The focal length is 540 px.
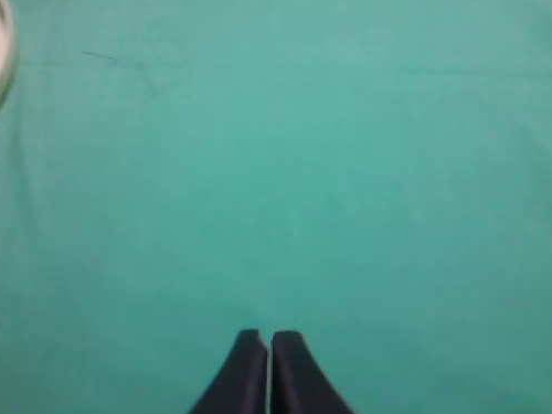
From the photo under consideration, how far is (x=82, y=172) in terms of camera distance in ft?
1.197

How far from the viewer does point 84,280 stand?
333mm

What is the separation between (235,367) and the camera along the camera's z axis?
9.6 cm

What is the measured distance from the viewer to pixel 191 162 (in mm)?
353

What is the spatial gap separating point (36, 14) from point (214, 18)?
0.497 feet

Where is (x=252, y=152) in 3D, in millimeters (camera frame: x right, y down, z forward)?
(-15, -35, 347)

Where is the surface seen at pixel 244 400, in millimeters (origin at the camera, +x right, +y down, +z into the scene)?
(-5, 30, 86)

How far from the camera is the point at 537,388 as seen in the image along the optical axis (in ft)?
0.874

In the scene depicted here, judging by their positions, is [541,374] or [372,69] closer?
[541,374]

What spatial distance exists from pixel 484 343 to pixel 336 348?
0.247 ft

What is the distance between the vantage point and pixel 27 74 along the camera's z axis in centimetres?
40.8

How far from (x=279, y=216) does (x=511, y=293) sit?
133 millimetres

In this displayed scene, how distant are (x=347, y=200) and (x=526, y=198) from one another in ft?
0.317

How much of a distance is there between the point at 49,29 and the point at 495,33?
324mm

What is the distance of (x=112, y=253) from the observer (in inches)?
13.29

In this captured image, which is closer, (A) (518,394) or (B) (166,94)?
(A) (518,394)

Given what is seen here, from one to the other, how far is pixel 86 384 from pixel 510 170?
0.267 meters

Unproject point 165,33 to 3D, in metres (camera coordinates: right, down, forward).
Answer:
(-0.081, -0.127, 0.398)

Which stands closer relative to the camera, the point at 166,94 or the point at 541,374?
the point at 541,374

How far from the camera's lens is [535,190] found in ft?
0.980

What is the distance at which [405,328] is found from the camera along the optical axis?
29.0 cm
